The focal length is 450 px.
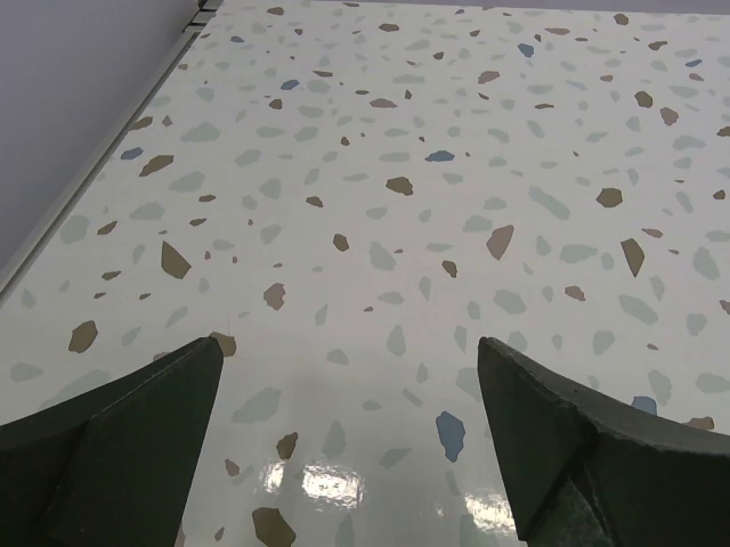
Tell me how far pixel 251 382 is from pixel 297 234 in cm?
9.4

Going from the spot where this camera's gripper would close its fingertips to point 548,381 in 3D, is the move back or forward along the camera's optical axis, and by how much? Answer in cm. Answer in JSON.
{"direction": "back", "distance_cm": 4.4}

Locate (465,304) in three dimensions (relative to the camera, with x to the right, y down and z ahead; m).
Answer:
(0.049, 0.015, 0.235)

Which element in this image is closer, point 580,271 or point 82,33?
point 580,271

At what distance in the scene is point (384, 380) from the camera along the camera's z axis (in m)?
0.214

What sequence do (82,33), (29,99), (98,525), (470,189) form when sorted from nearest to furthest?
1. (98,525)
2. (470,189)
3. (29,99)
4. (82,33)

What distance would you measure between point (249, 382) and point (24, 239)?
0.687 ft

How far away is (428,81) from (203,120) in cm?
17.7

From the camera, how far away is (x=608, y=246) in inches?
9.93

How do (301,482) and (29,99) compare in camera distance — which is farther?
(29,99)

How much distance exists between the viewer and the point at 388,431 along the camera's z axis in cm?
20.0

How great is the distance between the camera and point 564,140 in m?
0.305

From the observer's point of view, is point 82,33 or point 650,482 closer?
point 650,482

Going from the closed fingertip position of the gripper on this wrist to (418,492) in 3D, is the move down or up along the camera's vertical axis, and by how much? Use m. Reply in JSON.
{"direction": "down", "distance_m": 0.066}

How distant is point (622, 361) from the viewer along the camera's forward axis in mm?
213

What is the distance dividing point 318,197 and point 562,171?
0.159 m

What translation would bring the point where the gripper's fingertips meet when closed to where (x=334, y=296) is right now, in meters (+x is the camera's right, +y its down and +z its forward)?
(-0.012, -0.014, 0.094)

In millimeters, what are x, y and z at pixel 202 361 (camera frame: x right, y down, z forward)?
(-51, 25, 133)

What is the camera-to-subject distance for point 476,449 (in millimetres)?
194

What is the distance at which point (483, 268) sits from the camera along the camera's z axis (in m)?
0.248

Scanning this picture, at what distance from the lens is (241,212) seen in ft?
0.919

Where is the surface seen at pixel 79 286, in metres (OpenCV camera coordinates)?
(-0.169, 0.005, 0.253)

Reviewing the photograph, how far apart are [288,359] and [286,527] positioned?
0.074 meters

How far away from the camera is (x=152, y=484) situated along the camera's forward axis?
0.102 metres

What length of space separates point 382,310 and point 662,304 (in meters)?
0.146

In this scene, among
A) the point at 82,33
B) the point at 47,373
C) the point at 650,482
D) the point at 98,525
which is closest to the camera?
the point at 650,482

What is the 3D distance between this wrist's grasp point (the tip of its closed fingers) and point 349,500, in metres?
0.078
